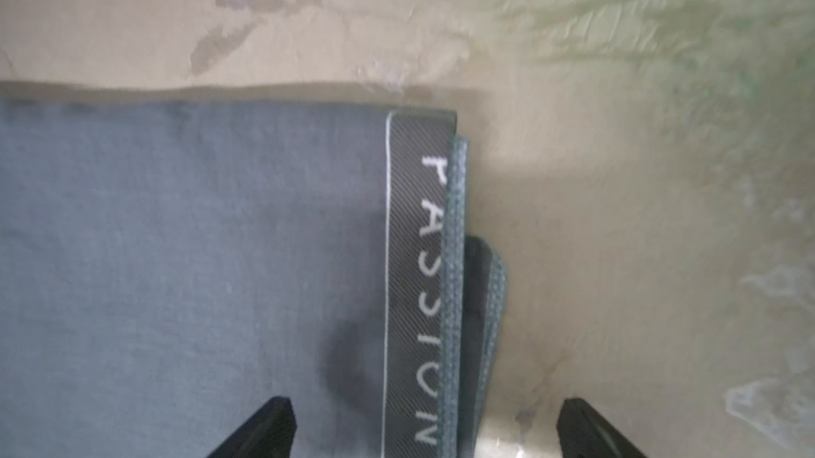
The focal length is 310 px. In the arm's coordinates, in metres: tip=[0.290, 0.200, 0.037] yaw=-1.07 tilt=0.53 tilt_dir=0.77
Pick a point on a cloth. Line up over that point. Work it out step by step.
Cloth: pixel (217, 247)
Going straight down, the gripper lands at: (434, 397)
Error right in the image ~ -0.079 m
Error up in the image ~ 0.049 m
Image right, in the arm's axes = (cos(yaw), sin(yaw)) = (cos(-1.07), sin(-1.07)) = (0.480, -0.877)
Image up, in the arm's axes = (-sin(yaw), cos(yaw)) = (0.877, 0.480)
Move = error right * image right + error up * image up = -0.079 * (0.480, -0.877) + 0.049 * (0.877, 0.480) = (0.005, 0.093) m
Target = tip + move = (0.290, 0.200) + (0.005, 0.093) = (0.295, 0.293) m
Distance to move = sqrt(0.005**2 + 0.093**2) = 0.093 m
Already lined up (within 0.02 m)? 0.093 >= 0.02, so no
